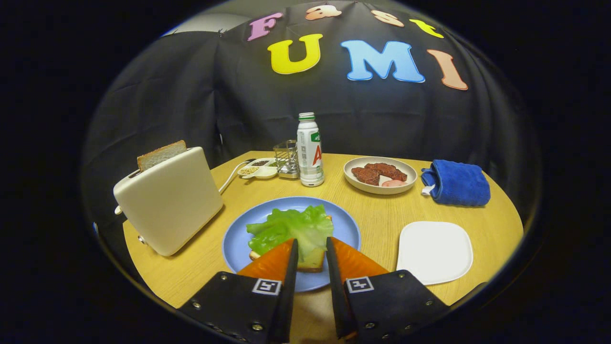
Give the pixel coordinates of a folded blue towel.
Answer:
[456,183]

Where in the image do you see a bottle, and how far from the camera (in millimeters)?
(310, 150), 373 millimeters

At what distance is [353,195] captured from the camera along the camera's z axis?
0.352 meters

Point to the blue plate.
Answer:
[234, 239]

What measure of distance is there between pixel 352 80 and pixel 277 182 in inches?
23.50

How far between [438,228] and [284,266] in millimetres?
266

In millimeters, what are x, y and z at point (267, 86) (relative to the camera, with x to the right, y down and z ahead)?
(-232, -562, 680)

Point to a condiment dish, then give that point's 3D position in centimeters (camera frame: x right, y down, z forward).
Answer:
[258, 169], at (-17.8, -3.4, 51.0)

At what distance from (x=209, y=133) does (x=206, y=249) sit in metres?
0.951

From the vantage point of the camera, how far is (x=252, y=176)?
471mm

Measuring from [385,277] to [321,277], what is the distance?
11.5cm

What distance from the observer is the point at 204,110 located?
2.482 ft

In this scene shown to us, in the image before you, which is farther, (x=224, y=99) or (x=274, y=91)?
(x=224, y=99)

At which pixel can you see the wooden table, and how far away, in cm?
[373,210], 29.0 cm

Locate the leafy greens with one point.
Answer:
(291, 230)

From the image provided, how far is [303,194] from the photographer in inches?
15.05

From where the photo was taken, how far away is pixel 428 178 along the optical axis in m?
0.343

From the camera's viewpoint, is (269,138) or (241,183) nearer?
(241,183)

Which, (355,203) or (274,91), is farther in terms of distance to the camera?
(274,91)

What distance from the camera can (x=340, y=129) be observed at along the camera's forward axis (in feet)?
2.233

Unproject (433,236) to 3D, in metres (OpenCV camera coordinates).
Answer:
(0.205, 0.111, 0.181)

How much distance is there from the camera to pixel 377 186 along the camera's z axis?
12.90 inches

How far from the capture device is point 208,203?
272 mm
